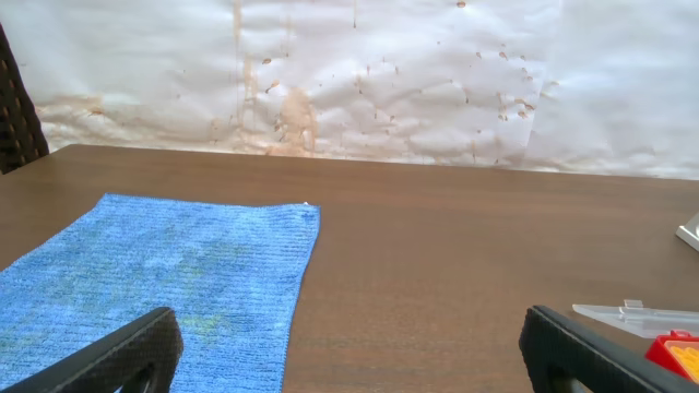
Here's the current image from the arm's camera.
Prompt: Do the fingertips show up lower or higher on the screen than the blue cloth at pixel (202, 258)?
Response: lower

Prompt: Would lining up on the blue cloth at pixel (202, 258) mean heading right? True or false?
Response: false

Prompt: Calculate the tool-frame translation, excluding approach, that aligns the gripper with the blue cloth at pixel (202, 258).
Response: left: 16.6 cm / down: 15.3 cm

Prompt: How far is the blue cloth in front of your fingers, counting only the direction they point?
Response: 23.0 cm

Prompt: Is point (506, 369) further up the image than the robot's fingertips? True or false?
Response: false

